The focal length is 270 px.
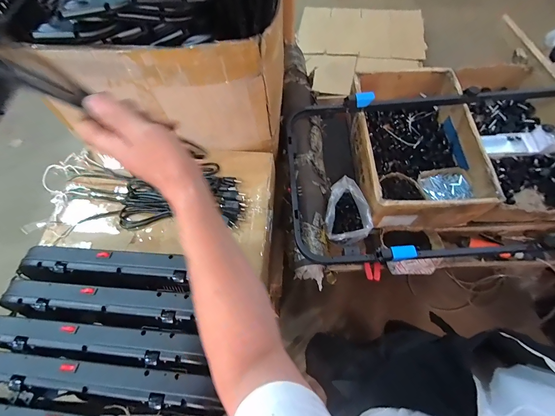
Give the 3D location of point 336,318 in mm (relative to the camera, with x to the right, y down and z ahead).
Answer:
(297, 556, 1381)

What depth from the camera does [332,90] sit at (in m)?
2.024

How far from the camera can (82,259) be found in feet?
1.716

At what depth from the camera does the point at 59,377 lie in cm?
43.6

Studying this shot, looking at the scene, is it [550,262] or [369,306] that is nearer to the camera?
[550,262]

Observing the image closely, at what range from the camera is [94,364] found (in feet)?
1.464

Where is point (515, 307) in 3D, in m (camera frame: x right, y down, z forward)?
(1.204, 0.503, 1.385)

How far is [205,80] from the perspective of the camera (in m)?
0.566

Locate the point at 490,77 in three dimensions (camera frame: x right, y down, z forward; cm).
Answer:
(85.3, -52.5, 109.9)

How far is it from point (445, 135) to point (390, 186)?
1.028ft

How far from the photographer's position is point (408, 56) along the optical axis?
2.145 meters

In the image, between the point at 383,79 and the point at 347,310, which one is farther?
the point at 347,310

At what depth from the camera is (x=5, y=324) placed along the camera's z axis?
47.5cm

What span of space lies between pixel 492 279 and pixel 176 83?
5.364 feet

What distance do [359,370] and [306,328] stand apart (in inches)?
31.94

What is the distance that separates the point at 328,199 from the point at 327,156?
0.310 metres

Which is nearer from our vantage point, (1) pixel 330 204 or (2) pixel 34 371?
(2) pixel 34 371

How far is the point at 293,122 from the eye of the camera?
811 mm

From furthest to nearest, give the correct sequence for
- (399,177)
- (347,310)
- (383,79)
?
(347,310) > (383,79) > (399,177)

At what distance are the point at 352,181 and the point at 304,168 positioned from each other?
5.91 inches

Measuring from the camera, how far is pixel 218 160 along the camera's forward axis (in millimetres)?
740

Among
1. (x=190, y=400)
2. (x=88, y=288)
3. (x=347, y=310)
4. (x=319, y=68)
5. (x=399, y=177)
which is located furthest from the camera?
(x=319, y=68)

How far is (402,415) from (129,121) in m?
0.427
